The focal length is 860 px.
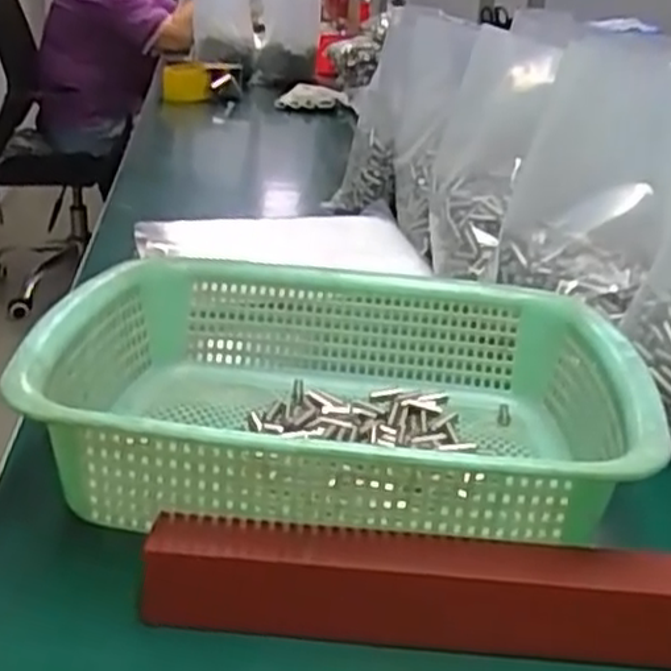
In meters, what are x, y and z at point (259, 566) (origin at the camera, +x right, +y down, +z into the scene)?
(-0.031, 0.092, 0.354)

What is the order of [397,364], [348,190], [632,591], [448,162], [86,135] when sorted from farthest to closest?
[86,135] → [348,190] → [448,162] → [397,364] → [632,591]

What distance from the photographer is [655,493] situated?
0.52 m

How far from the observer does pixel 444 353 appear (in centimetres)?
55.3

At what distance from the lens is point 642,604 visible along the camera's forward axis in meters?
0.35

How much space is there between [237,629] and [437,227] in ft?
1.52

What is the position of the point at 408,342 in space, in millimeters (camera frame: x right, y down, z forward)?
(47, 4, 555)

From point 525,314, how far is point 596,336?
0.06 metres

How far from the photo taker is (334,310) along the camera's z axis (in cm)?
55.3

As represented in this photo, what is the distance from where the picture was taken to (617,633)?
0.36m

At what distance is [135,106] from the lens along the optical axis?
2.15 m

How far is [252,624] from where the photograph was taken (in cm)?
36.8

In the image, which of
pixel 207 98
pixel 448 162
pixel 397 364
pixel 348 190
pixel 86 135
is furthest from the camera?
pixel 86 135

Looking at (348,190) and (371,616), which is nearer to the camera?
(371,616)

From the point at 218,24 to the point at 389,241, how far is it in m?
1.08

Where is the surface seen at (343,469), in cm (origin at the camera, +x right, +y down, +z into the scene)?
(0.3, 5.6, 36.6)

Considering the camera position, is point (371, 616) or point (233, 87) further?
point (233, 87)

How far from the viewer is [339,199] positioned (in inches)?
37.67

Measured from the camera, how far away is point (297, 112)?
149.5 centimetres

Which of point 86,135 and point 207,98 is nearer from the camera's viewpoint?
point 207,98

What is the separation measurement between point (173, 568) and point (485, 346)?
0.27 m

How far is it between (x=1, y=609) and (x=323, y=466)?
0.15 meters

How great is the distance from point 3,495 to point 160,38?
194.2 centimetres
